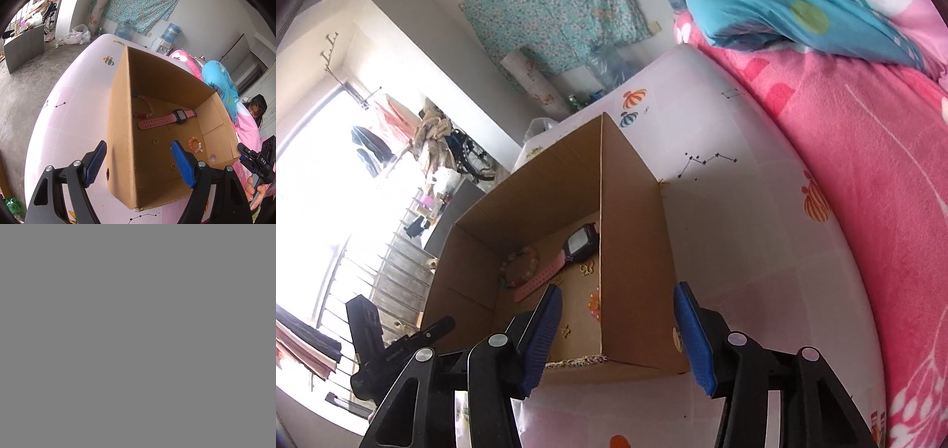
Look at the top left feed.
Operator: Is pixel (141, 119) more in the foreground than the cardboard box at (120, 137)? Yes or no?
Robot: no
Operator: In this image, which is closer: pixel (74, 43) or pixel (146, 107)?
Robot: pixel (146, 107)
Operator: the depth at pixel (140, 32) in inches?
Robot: approx. 59.8 inches
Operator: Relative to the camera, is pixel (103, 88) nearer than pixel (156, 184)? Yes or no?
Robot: no
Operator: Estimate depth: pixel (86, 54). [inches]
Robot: approx. 10.8 inches
